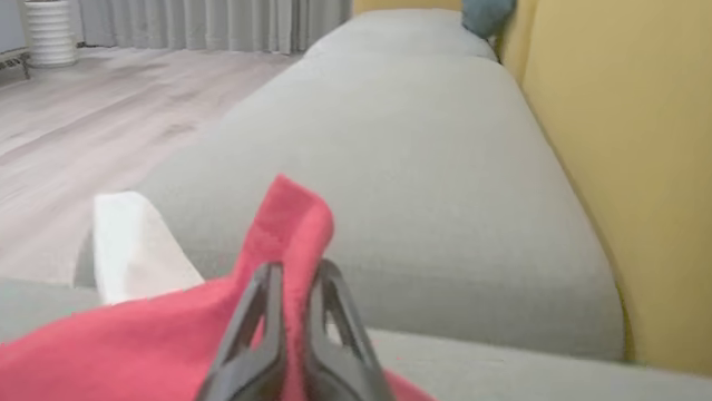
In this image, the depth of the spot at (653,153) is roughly 55 centimeters.
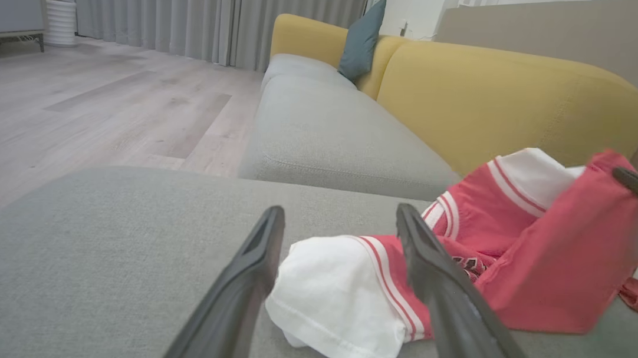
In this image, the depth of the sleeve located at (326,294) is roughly 22 centimeters.
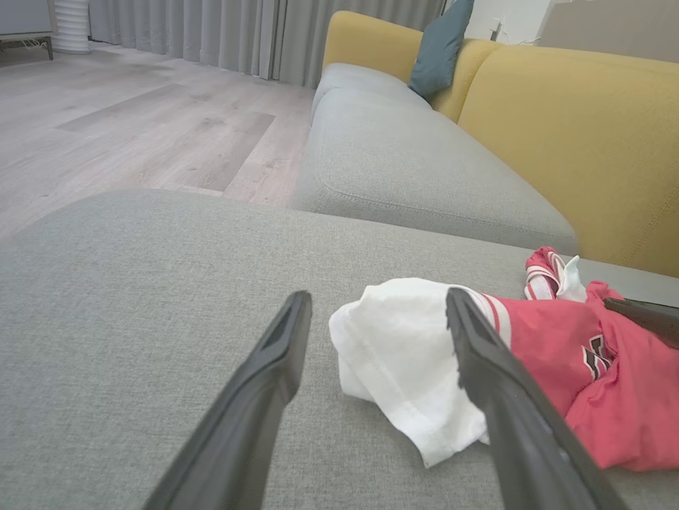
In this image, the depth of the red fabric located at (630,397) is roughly 18 centimeters.
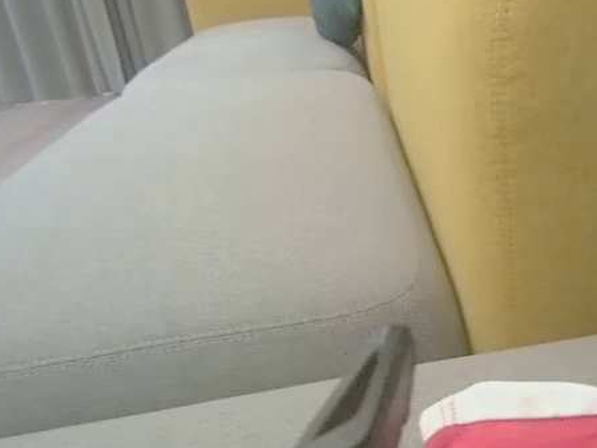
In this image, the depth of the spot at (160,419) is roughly 41 centimeters.
